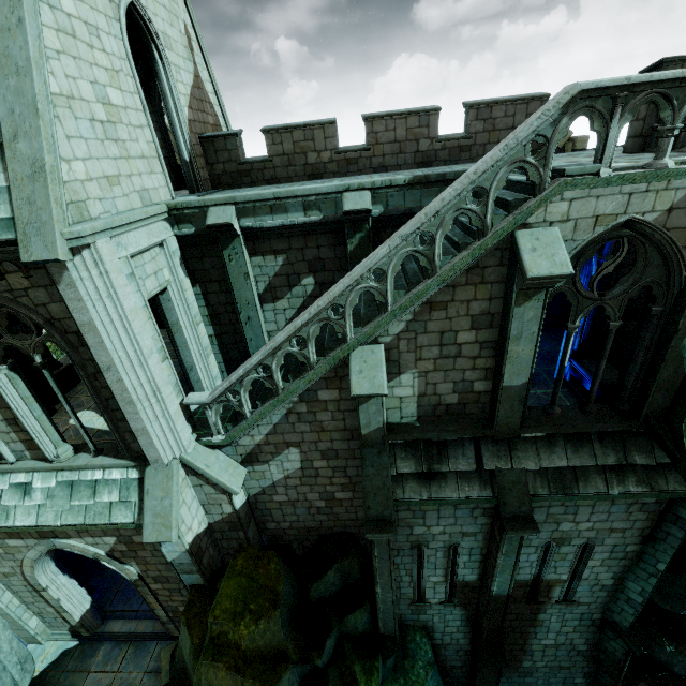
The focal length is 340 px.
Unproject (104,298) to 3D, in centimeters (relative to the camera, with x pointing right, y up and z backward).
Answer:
(-443, 83, -637)

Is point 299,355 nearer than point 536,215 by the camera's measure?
No

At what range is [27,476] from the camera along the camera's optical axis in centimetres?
871

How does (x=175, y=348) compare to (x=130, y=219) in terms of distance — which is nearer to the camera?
(x=130, y=219)

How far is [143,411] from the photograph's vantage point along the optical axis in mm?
7441

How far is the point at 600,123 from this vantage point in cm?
538

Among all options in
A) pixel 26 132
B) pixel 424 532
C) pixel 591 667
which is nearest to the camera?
pixel 26 132

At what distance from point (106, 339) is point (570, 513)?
36.7 ft

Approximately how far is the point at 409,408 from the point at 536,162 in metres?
5.54

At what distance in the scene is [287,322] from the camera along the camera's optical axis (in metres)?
10.1

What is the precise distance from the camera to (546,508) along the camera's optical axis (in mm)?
8414

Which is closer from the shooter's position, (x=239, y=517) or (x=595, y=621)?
(x=239, y=517)

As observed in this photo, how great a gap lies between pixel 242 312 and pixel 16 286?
184 inches

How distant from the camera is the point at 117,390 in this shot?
23.3ft

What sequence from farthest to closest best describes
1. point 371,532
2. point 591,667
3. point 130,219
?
point 591,667, point 371,532, point 130,219

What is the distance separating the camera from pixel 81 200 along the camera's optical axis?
6238mm

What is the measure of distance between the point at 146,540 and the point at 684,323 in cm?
1228

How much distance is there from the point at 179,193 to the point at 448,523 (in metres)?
14.2

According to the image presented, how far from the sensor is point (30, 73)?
5250 millimetres

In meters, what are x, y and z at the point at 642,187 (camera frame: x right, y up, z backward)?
(4.95, 2.58, -5.67)

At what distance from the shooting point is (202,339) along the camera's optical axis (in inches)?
388

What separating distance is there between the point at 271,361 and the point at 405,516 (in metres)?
5.22

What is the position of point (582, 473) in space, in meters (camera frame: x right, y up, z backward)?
(5.48, -2.98, -7.85)
